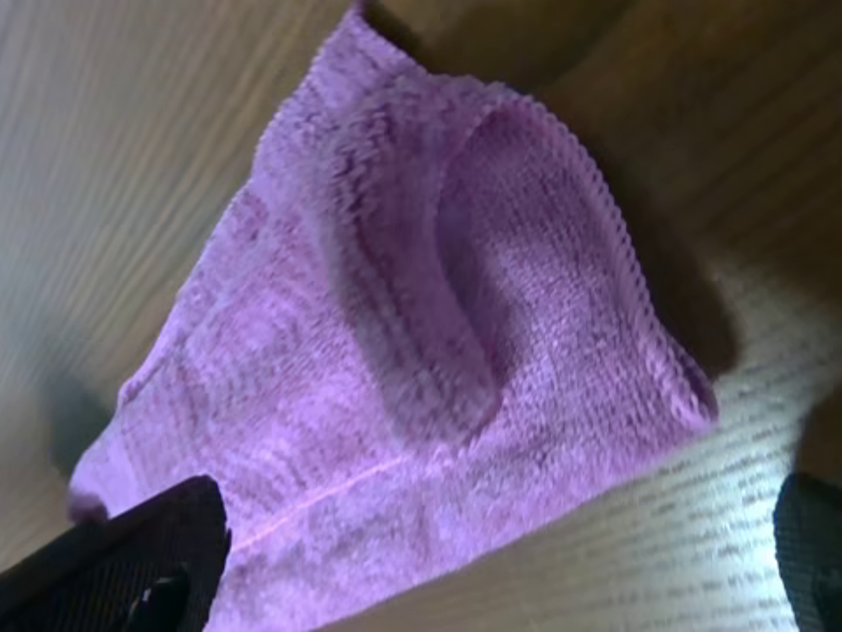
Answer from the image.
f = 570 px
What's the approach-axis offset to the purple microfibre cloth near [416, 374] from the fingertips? 1.9 centimetres
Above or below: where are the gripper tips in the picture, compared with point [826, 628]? Above
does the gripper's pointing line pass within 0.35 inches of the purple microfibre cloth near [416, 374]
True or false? False
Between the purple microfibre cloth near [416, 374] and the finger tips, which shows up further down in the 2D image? The finger tips
